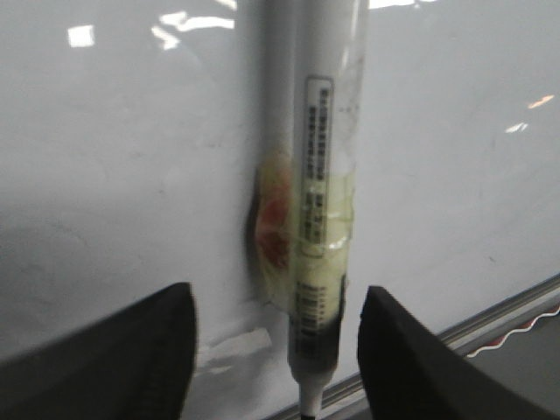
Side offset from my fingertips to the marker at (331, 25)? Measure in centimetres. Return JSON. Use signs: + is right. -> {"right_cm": 1.1}
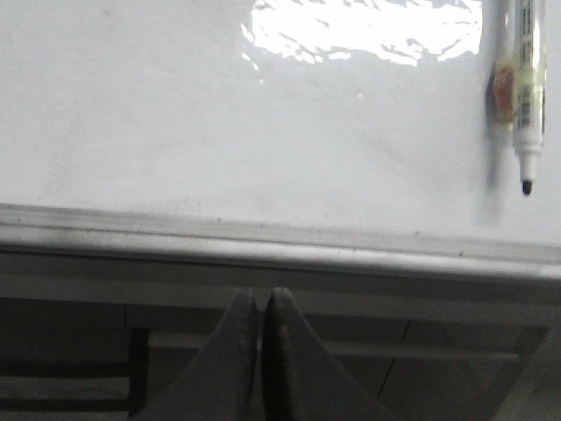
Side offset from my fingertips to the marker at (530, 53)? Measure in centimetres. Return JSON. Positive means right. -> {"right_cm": 14.5}
